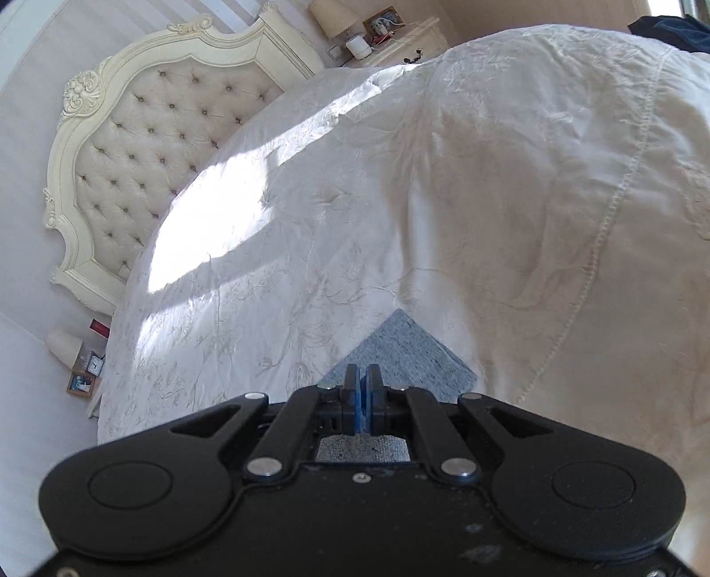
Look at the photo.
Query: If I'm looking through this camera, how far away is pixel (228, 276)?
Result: Around 73.4 centimeters.
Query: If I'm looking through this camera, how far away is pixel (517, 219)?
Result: Around 30.5 centimeters.
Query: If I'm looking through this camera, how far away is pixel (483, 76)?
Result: Around 33.8 centimeters.
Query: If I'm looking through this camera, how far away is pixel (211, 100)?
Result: Around 128.4 centimeters.
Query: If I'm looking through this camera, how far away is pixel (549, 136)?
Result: Around 24.7 centimeters.
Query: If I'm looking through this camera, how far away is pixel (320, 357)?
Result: Around 42.6 centimeters.
